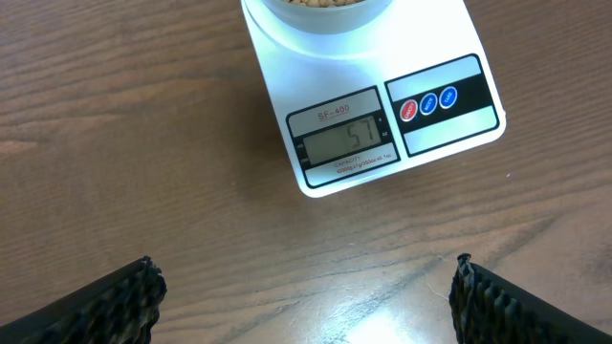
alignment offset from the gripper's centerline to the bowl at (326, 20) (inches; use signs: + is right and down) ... [0.4, -2.9]
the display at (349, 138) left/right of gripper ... right
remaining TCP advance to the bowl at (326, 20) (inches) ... 4.8
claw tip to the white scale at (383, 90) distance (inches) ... 6.3
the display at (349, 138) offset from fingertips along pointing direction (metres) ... 0.135
